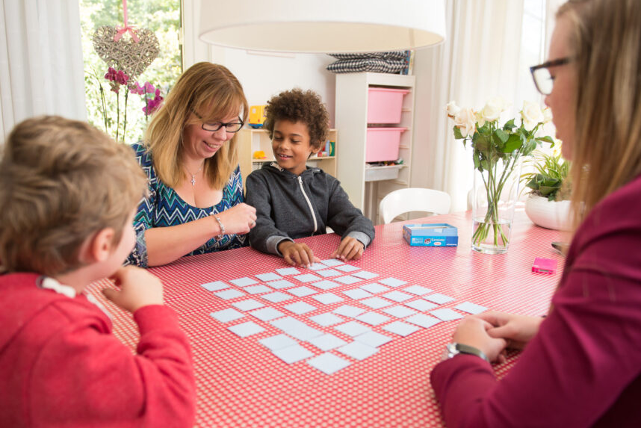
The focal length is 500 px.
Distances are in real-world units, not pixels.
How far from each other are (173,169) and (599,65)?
1.45 m

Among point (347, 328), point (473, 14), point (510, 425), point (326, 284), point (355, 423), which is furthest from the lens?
point (473, 14)

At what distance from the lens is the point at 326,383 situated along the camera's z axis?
88cm

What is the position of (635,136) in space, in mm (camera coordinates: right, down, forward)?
(392, -96, 632)

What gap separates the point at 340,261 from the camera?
170 centimetres

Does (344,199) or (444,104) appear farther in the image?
(444,104)

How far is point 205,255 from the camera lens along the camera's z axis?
1.73 metres

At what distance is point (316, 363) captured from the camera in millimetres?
950

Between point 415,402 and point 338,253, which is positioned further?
point 338,253

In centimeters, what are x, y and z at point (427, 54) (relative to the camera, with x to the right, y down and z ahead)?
(93, -138, 438)

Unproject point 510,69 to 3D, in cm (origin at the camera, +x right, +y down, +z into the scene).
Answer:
(140, -106, 374)

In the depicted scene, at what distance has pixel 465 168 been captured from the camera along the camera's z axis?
4150 millimetres

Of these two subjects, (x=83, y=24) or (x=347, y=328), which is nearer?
(x=347, y=328)

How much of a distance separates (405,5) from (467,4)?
3.29 metres

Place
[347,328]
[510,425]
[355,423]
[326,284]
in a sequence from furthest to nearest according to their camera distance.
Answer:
[326,284] → [347,328] → [355,423] → [510,425]

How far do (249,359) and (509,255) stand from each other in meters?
1.20

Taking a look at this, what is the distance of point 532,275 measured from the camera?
5.18ft

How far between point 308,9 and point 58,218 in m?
0.61

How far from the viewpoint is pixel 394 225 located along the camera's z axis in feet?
7.32

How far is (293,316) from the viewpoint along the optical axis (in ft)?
3.88

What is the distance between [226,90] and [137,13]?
82.9 inches

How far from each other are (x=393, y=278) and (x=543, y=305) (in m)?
0.41

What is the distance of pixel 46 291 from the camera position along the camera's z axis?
27.3 inches
